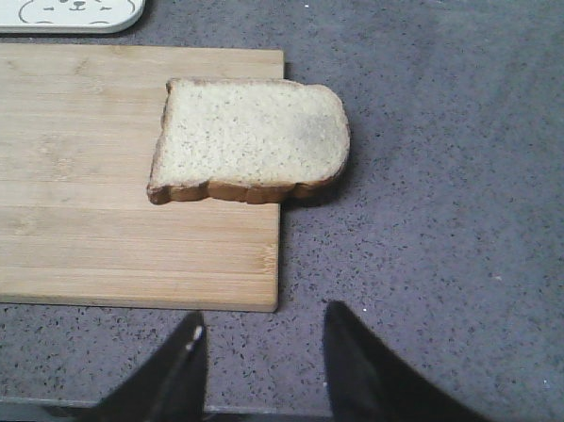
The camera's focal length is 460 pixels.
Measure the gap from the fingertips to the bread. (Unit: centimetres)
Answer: Approximately 23.2 centimeters.
